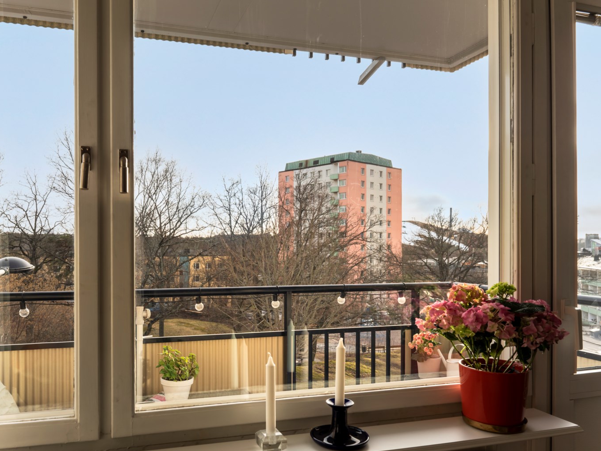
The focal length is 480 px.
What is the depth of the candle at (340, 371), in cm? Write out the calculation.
Edges: (341, 337), (339, 405)
Actual size ~ 16.3 cm
Size in the image = sqrt((341 - 339)**2 + (405 - 337)**2) = 68 px
Depth = focal length * actual size / size in the image = 480 * 16.3 / 68 = 115.1 cm
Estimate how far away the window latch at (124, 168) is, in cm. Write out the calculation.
Edges: (123, 149), (123, 193)
Actual size ~ 9.8 cm
Size in the image = 193 - 149 = 44 px
Depth = focal length * actual size / size in the image = 480 * 9.8 / 44 = 106.9 cm
